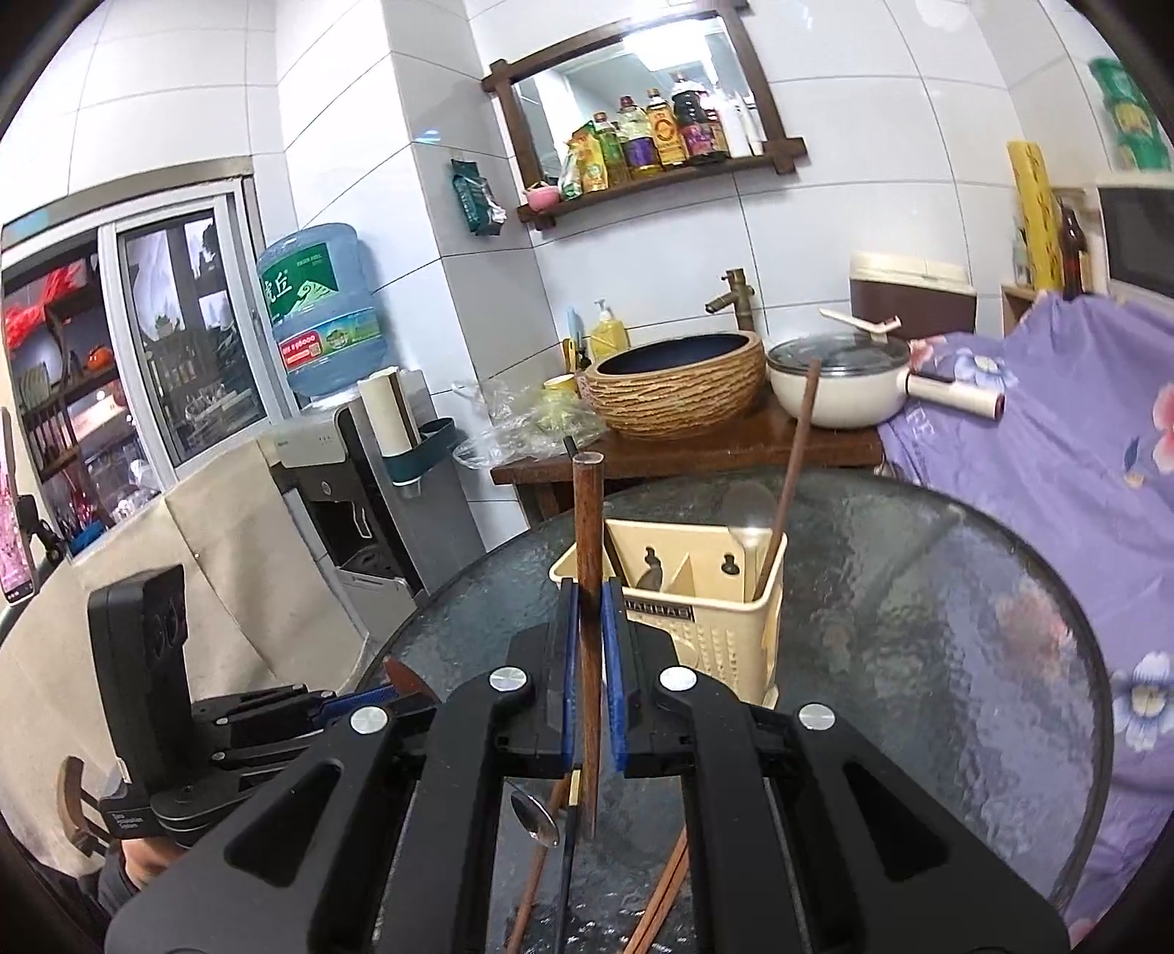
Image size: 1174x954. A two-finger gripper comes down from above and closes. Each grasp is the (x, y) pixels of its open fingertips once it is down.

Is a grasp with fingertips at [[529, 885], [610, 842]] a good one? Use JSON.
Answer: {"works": false, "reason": "misses"}

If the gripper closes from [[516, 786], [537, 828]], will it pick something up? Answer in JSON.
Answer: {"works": false, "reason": "finger_hits_object"}

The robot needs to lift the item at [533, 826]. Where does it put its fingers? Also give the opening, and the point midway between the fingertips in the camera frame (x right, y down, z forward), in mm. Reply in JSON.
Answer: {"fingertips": [[513, 835], [562, 805]], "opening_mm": 42, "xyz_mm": [-33, 235, 239]}

